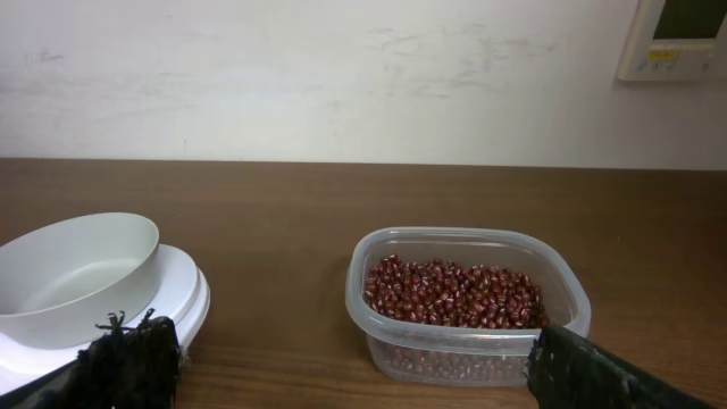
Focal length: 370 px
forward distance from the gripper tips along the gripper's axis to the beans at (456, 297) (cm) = 15.2
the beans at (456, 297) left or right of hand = right
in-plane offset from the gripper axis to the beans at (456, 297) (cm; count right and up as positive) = (7.1, -10.8)
